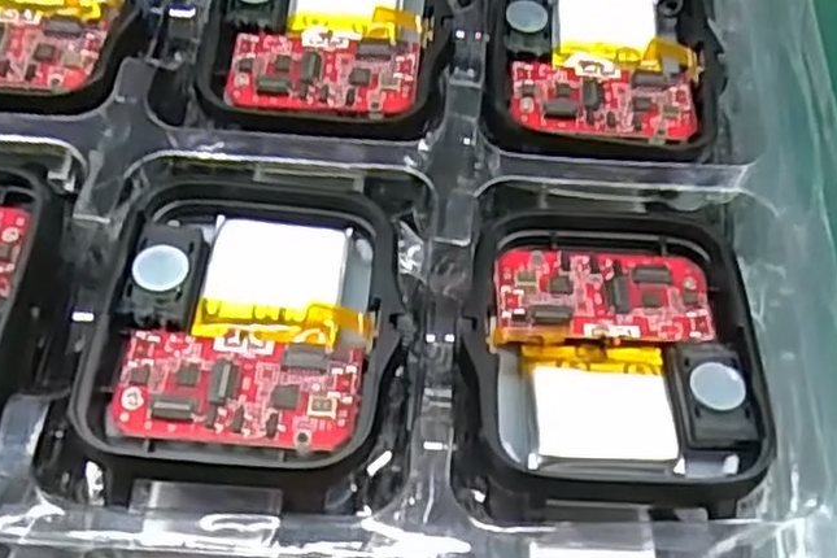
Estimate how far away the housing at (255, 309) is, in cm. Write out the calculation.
Opposite edges: (89, 342), (401, 342)
True size ≈ 4.1 cm
Size in the image = 401 − 89 = 312 px
Focal length ≈ 880 px
Distance from the camera = focal length × true size / size in the image = 880 × 4.1 / 312 = 11.6 cm
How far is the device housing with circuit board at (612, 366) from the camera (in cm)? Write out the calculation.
Opposite edges: (453, 376), (764, 376)
True size ≈ 4.1 cm
Size in the image = 764 − 453 = 311 px
Distance from the camera = focal length × true size / size in the image = 880 × 4.1 / 311 = 11.6 cm
